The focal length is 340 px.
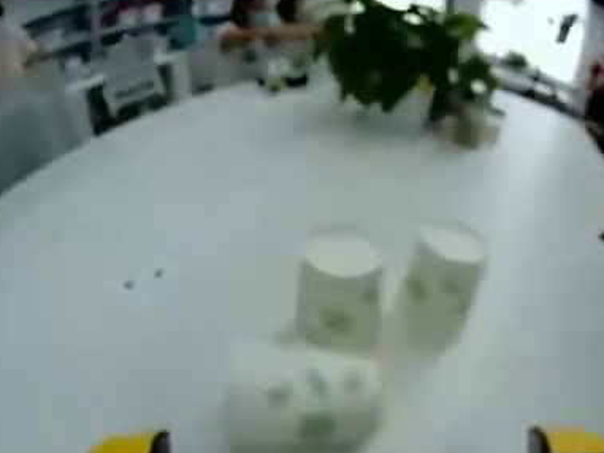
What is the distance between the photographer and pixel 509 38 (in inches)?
143.32

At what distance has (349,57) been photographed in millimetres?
578

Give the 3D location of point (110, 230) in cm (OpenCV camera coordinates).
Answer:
(-24.8, -0.6, 38.7)

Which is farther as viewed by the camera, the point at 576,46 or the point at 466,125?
the point at 576,46

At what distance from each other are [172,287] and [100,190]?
303mm

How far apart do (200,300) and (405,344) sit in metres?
0.181

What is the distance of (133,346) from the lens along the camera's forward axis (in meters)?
0.246

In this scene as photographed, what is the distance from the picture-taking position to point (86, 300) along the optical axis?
0.289 metres

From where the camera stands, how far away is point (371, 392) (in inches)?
6.43

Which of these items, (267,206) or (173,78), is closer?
(267,206)

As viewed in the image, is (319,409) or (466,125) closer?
(319,409)

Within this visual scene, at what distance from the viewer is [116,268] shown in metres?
0.326

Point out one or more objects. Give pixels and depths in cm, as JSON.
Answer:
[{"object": "potted plant", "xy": [401, 51], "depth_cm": 50.5}, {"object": "white counter", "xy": [84, 312], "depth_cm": 27.5}]

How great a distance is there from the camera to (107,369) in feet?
0.739

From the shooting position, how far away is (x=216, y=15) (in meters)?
4.527

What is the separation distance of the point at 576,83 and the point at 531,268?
4.981 m

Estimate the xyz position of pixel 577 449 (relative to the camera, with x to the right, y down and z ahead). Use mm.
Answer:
(80, 61, 57)

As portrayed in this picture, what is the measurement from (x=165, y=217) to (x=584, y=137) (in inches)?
59.58
